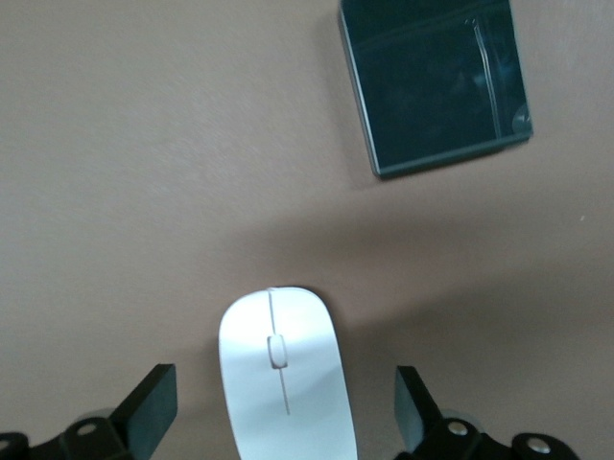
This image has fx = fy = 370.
- the mouse seen at (285, 372) depth value: 17.8 cm.
- 3D dist the phone seen at (433, 81) to the point at (573, 332): 14.9 cm.
- lens-to-phone seen at (433, 81) distance: 17.0 cm.
- the point at (573, 332) depth: 19.4 cm.
- direct distance the mouse seen at (285, 372)–the point at (507, 275): 12.3 cm.
- the point at (410, 223) observed depth: 18.8 cm.
- the point at (507, 193) distance to camera: 18.6 cm.
